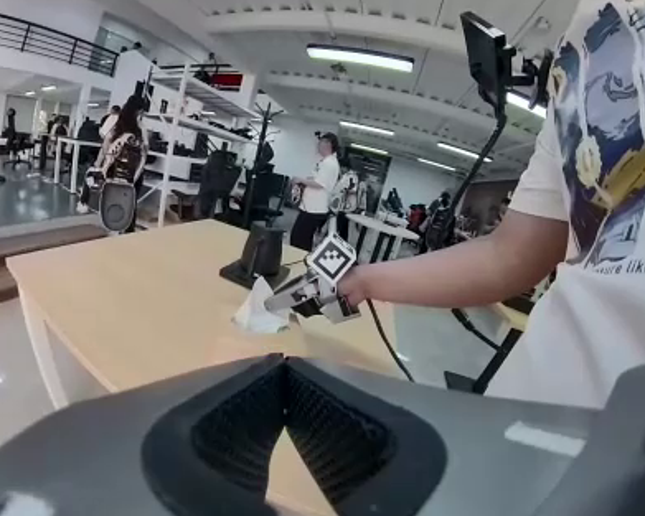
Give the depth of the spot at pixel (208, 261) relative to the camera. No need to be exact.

The depth is 0.8 m.

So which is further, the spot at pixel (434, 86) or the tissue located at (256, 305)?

Probably the spot at pixel (434, 86).

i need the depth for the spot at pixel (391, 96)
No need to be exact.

Looks like 3.6 m.

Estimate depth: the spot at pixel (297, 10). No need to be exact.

Maybe 1.9 m.

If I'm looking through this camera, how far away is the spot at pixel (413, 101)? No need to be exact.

Roughly 3.6 m.

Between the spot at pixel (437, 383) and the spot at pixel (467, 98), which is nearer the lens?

The spot at pixel (437, 383), I think.

